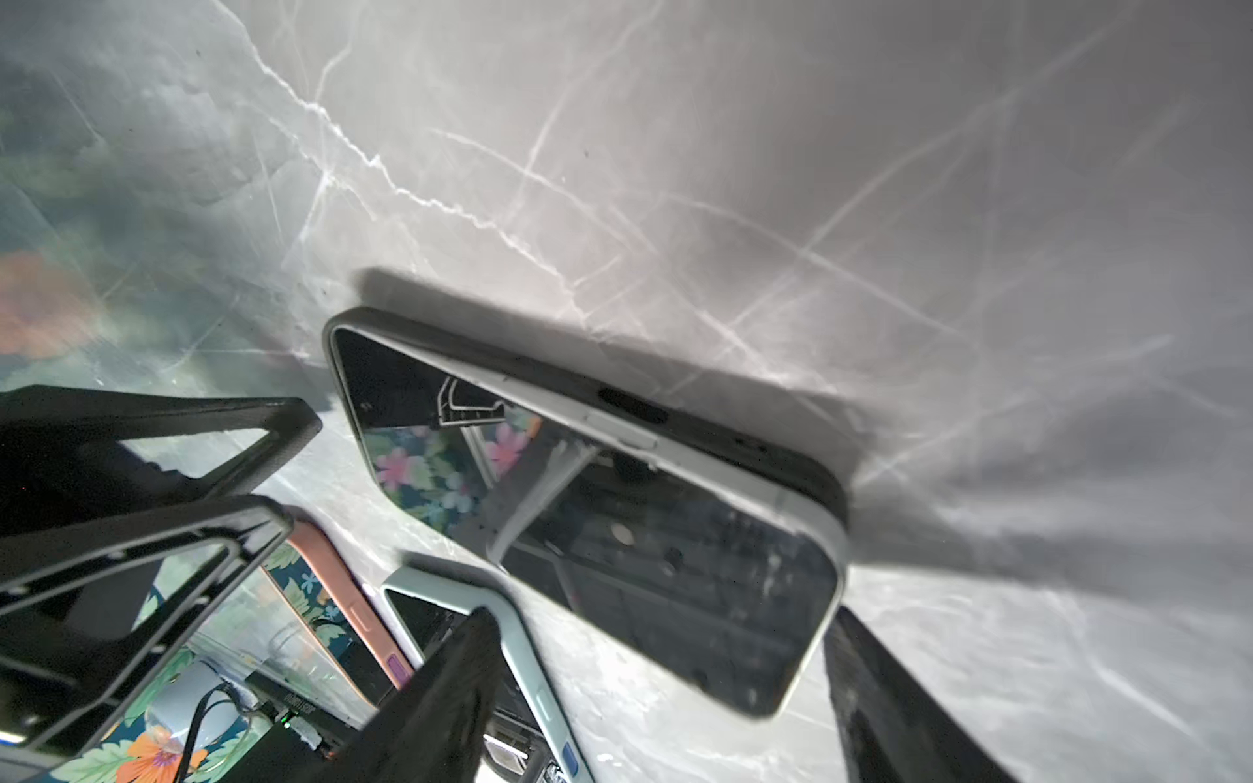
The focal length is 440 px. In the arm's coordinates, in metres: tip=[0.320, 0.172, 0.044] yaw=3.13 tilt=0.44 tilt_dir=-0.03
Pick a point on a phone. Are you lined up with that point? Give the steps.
Phone: at (672, 526)
Going straight down, the gripper lands at: (697, 527)
Error right in the picture ≈ -0.001 m
Error up in the picture ≈ 0.014 m
Picture right, in the arm's axes = (cos(yaw), sin(yaw)) = (cos(3.13), sin(3.13)) = (-1.000, 0.012)
Picture up, in the arm's axes = (-sin(yaw), cos(yaw)) = (-0.012, -1.000)
Move = error right × picture right + error up × picture up = -0.001 × (-1.000, 0.012) + 0.014 × (-0.012, -1.000) = (0.001, -0.014) m
New position = tip + move = (0.320, 0.172) + (0.001, -0.014) = (0.321, 0.158) m
Length of the move = √(0.001² + (-0.014)²) = 0.014 m
Lined up (within 0.02 m)? 0.014 < 0.02, so yes
